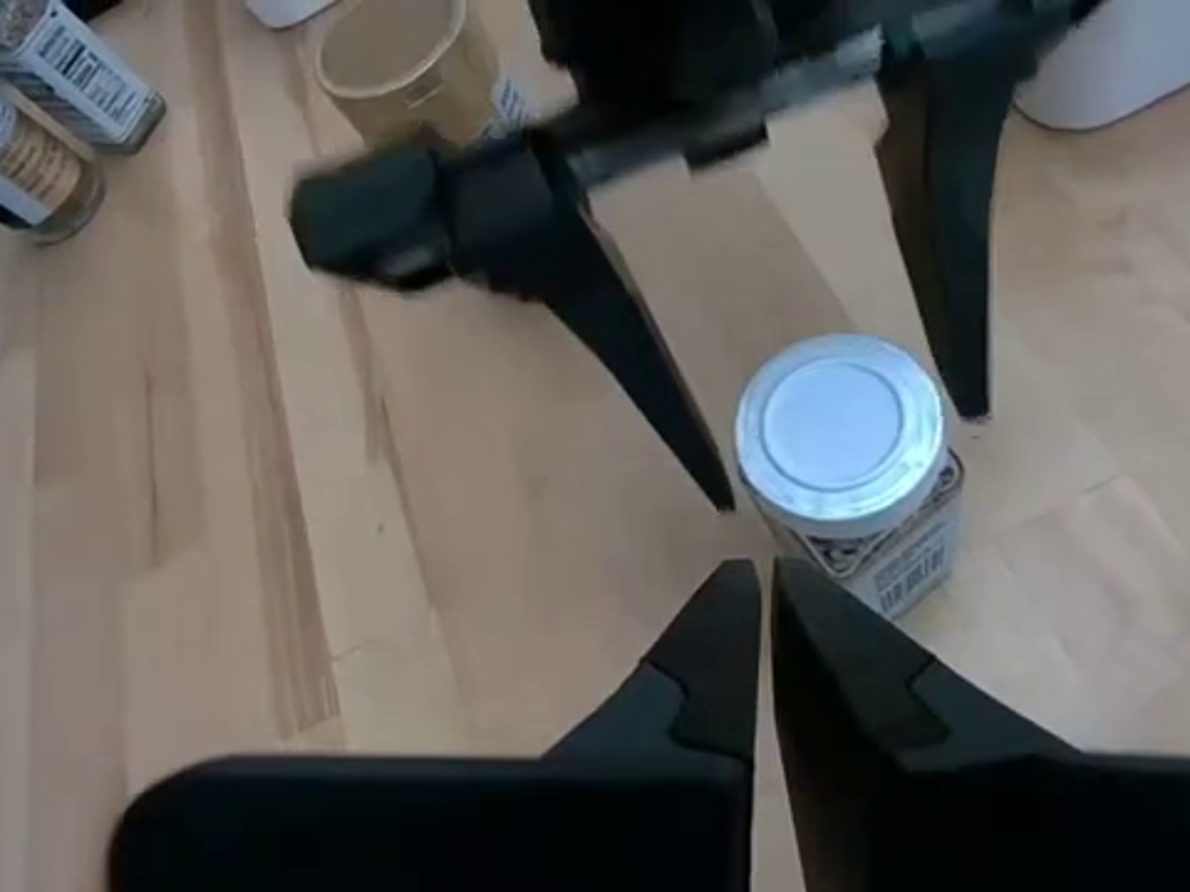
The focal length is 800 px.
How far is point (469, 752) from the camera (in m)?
0.273
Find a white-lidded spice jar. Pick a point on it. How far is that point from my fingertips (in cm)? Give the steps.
Where the fingertips would meet: pixel (760, 586), depth ≈ 10.9 cm
White-lidded spice jar: pixel (854, 472), depth ≈ 16.7 cm
Ahead = object depth − fingertip depth = 16.7 − 10.9 = 5.8 cm
Right of the fingertips ≈ 2.5 cm
Down from the fingertips ≈ -1.4 cm
Straight-line distance = √(ahead² + right² + down²) = √(5.8² + 2.5² + (-1.4)²) = 6.5 cm
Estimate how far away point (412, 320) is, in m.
0.362
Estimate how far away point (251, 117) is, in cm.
46.5
